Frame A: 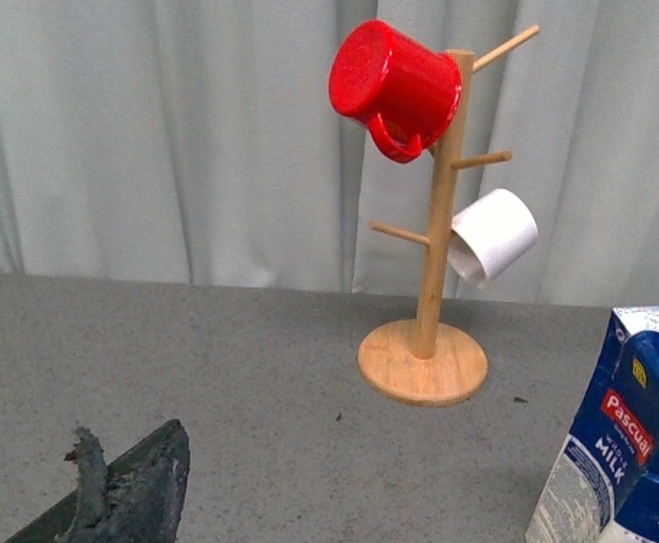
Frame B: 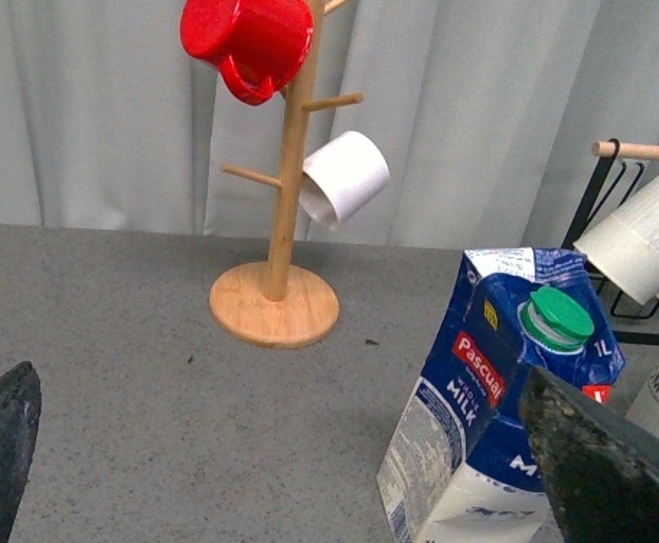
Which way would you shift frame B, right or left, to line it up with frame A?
Right.
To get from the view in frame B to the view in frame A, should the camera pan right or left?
Left.
